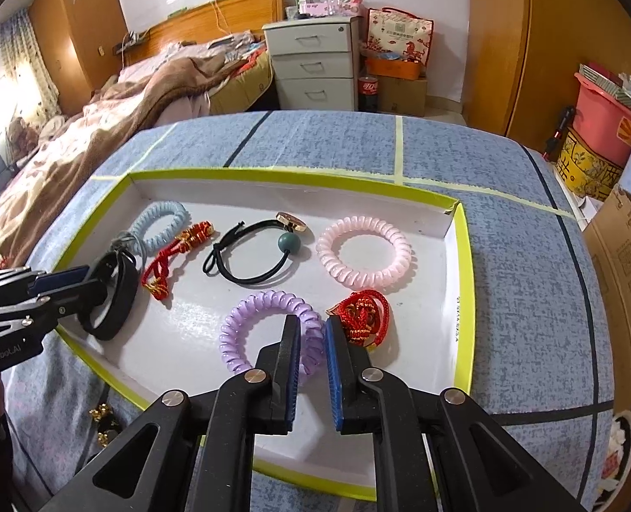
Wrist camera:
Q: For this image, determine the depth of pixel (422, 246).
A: 0.157 meters.
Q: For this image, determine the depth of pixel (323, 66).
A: 0.999 meters.
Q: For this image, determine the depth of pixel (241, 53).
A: 1.053 meters.
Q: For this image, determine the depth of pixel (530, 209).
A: 0.168 meters.
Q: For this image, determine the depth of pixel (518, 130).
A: 0.649 meters.
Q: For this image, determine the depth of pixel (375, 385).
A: 0.073 meters.
